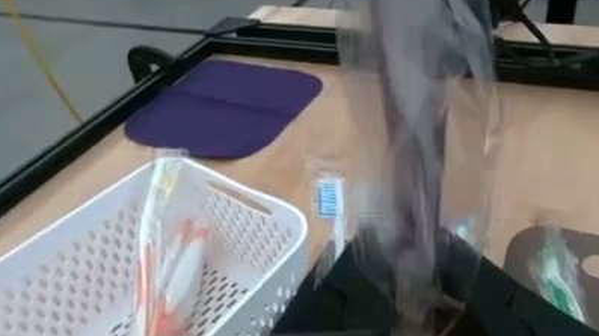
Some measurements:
How far is the point at (184, 59) away from the point at (248, 9) in cm?
275.9
Estimate depth: the point at (184, 59). In cm, please.
67.0
Depth to the point at (248, 9), please. In cm, please.
327.2
Does the point at (29, 151) or the point at (536, 139) sit farther from the camera?
point at (29, 151)
